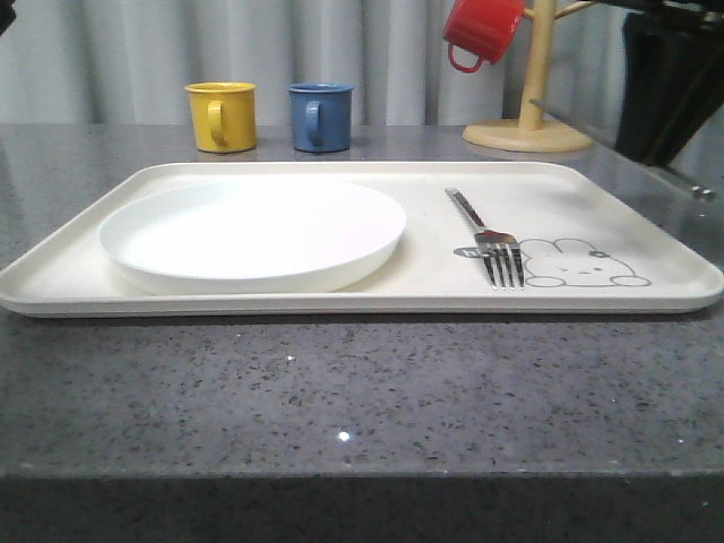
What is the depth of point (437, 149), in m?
0.829
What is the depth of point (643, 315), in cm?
27.5
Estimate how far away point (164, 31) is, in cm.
73.2
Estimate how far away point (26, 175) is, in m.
0.801
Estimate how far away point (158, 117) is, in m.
0.772
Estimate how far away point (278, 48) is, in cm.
74.8
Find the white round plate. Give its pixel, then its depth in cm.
(149, 239), 36.4 cm
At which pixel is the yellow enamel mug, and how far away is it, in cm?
(223, 111), 58.9 cm
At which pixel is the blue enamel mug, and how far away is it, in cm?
(320, 110), 59.3 cm
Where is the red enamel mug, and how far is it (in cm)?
(485, 28), 60.8 cm
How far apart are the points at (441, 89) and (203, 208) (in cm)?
49.2
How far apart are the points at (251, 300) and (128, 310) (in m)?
0.060
